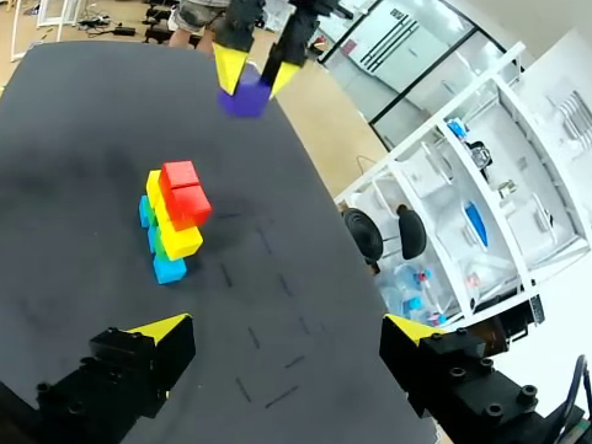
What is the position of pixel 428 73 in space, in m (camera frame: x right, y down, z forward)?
(1.542, -1.751, 2.388)

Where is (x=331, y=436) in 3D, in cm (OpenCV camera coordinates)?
(5.1, 31.2, 28.1)

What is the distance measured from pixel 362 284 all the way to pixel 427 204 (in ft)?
3.973

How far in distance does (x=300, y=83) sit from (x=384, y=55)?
121.0 centimetres

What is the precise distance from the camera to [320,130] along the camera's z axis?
235.4 centimetres

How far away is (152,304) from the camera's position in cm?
25.5

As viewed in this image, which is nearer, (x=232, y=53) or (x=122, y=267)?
(x=232, y=53)

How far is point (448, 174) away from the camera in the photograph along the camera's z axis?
1.320 m

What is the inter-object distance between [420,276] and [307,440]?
4.033 ft

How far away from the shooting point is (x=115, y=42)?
1.314 feet

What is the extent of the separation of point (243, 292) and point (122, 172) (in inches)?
9.52

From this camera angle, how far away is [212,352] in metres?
0.268

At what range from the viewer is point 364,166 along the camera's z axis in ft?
8.272

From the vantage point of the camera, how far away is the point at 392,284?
1.265 m

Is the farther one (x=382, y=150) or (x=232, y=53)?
(x=382, y=150)

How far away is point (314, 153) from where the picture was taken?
209.6 cm

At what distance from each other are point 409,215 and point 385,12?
301.8 cm

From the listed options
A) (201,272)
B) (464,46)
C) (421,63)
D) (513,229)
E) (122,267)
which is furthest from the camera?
(421,63)

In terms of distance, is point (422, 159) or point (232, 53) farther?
point (422, 159)

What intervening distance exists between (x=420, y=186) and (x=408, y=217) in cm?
30.2

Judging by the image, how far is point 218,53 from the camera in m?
0.148

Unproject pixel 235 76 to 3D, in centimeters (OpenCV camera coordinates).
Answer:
(-4.4, -10.6, 16.6)

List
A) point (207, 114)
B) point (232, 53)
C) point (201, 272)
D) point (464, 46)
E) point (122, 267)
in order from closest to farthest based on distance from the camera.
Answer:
point (232, 53)
point (122, 267)
point (201, 272)
point (207, 114)
point (464, 46)
